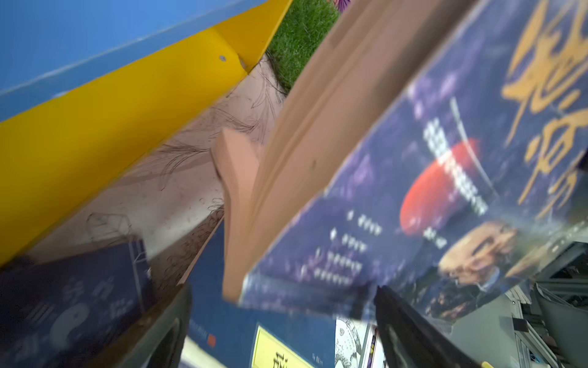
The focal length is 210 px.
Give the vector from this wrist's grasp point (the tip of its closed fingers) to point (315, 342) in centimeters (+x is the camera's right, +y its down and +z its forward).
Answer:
(3.3, 10.7, 11.8)

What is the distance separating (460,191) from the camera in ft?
0.255

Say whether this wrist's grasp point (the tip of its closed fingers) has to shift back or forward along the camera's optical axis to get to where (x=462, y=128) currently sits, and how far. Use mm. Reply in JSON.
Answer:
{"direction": "back", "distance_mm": 37}

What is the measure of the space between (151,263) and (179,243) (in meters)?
0.027

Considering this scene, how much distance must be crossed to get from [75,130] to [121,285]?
134 mm

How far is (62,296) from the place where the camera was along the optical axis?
0.446ft

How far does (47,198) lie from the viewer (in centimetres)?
16.1

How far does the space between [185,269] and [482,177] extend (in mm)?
227

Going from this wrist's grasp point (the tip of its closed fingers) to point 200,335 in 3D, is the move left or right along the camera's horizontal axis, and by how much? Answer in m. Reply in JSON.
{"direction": "left", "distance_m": 0.063}

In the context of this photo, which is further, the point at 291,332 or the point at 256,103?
the point at 256,103

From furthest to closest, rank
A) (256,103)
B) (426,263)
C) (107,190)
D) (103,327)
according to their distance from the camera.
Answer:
(256,103) → (107,190) → (103,327) → (426,263)

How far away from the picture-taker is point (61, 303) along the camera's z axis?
134 millimetres

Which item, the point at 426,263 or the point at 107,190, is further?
the point at 107,190

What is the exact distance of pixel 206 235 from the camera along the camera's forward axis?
8.75 inches

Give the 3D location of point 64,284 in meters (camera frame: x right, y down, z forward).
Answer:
(-0.148, 0.066, 0.139)

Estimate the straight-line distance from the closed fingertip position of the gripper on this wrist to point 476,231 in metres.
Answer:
0.096

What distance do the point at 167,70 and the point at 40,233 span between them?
18.9 cm

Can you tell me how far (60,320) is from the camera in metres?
0.131

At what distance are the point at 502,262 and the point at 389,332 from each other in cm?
9.5

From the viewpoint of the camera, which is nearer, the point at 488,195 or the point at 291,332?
the point at 488,195

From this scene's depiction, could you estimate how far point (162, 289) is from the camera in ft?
0.616

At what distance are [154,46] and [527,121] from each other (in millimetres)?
157

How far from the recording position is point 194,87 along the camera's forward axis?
26.1 cm

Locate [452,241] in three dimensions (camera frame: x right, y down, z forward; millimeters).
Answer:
(79, 27, 97)

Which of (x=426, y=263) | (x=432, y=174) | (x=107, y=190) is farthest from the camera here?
(x=107, y=190)

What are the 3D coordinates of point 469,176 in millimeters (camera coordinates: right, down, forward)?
(67, -1, 74)

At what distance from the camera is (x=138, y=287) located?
0.161 m
